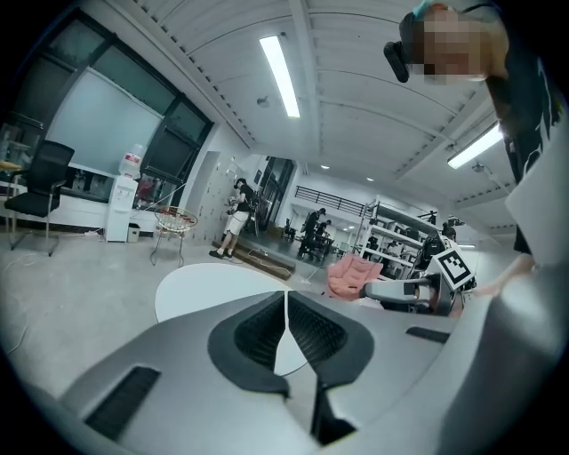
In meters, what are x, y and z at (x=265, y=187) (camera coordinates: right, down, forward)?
(-0.673, -1.416, 4.639)

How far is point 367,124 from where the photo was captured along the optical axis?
1653mm

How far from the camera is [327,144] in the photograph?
2.58m

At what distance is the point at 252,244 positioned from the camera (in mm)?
3253

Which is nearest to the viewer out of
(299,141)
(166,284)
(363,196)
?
(166,284)

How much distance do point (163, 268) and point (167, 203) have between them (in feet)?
5.33

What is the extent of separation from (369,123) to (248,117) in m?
2.39

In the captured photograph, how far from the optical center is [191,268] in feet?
1.42

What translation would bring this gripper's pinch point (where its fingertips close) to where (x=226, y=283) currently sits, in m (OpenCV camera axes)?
(-0.241, 0.174, 0.382)

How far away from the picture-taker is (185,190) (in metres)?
2.30

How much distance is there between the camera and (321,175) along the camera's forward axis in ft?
15.34

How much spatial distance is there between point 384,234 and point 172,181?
4262 millimetres

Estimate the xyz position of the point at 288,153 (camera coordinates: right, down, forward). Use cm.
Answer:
(10.6, -185.9, 313.8)

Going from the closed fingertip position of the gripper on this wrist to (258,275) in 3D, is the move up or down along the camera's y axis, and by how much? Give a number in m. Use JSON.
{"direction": "down", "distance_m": 0.185}

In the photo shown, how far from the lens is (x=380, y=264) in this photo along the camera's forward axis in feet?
5.83

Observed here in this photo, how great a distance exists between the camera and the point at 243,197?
2.30 metres

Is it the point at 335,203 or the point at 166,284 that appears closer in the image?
the point at 166,284

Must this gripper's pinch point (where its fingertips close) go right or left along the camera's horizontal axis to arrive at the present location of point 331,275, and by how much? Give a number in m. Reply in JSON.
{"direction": "right", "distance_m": 0.658}

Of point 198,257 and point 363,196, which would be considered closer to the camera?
point 198,257

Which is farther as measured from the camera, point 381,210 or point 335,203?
point 335,203

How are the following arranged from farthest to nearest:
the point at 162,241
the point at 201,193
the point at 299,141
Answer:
the point at 299,141
the point at 201,193
the point at 162,241

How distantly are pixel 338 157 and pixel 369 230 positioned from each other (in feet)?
6.03

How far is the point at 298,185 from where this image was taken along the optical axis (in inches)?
192.84

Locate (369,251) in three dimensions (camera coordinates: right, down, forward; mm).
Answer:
(1473, 422, 2081)

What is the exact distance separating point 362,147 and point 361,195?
2364 mm

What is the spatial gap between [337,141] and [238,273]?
2.96m

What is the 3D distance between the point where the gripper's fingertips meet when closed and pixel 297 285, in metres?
2.36
